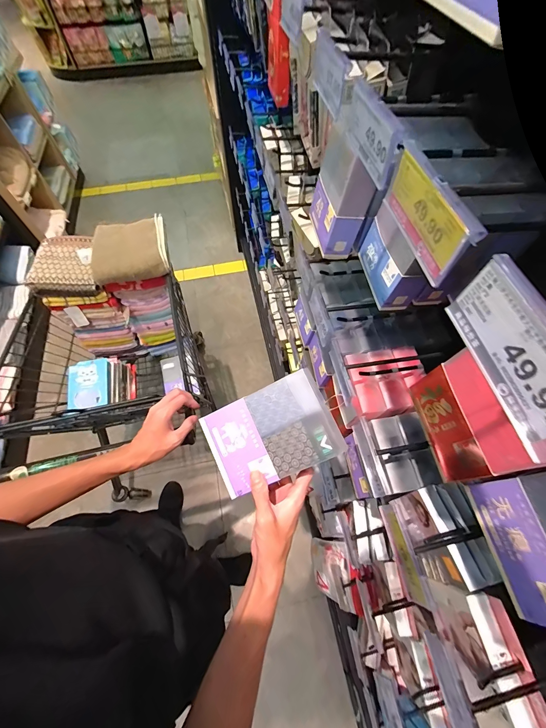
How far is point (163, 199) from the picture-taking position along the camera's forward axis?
231.8 centimetres

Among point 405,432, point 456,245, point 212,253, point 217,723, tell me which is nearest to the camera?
point 456,245

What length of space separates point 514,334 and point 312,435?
23.4 cm

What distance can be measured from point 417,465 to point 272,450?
240mm

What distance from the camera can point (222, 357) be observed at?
1642 millimetres

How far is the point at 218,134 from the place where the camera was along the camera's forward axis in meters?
1.600

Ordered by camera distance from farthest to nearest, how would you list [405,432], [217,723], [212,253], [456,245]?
[212,253]
[405,432]
[217,723]
[456,245]

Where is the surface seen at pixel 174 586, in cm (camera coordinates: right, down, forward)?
(-12.8, 28.9, 37.9)

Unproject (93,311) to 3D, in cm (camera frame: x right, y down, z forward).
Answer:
(-57.0, -16.7, 92.5)

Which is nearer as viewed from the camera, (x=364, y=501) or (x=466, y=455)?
(x=466, y=455)

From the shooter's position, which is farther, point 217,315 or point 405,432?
point 217,315

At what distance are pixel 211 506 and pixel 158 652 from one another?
1069 mm

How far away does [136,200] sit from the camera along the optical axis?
2.327 metres

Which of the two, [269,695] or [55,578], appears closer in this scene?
[55,578]

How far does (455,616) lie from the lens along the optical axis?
40.6 centimetres

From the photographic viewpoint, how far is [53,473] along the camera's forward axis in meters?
0.404

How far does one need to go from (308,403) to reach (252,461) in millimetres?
102

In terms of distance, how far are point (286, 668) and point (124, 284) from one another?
149.4cm

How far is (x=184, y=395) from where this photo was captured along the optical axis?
1.622 feet

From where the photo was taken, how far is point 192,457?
141.8 cm

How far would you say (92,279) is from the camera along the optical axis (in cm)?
81.4

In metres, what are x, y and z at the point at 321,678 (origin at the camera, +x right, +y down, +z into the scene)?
(0.179, 1.160, 1.075)

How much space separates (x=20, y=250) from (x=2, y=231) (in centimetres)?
11.3
